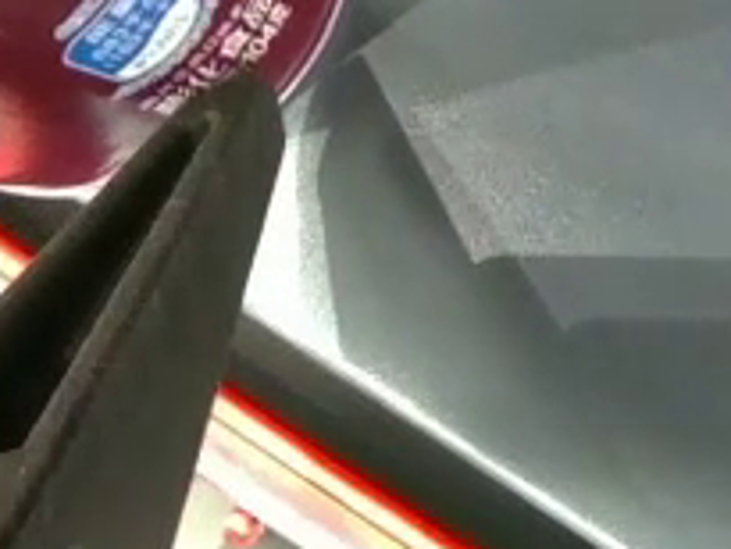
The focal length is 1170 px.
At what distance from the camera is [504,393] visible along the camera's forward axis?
0.455 ft

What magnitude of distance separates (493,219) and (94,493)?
62mm

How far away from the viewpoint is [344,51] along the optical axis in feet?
0.467

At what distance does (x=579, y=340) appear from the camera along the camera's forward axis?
0.137 metres

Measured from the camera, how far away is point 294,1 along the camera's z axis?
0.131 metres

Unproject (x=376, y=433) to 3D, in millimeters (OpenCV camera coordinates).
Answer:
(2, 19, 144)

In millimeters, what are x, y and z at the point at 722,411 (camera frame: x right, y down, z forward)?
(41, 16, 134)

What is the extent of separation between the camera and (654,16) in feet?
0.443

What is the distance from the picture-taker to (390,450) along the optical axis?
0.144 m

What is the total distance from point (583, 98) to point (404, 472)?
49mm

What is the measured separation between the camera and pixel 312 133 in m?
0.144

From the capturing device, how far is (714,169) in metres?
0.134

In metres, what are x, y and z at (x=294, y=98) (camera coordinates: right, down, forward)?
(-0.008, -0.021, 0.143)

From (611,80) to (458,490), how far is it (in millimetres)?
52

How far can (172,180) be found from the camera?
0.108 metres
